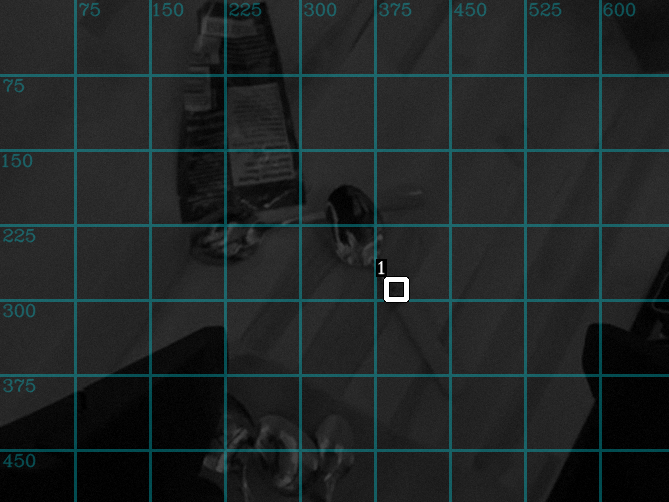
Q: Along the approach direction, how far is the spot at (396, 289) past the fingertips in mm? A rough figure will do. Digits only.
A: 240
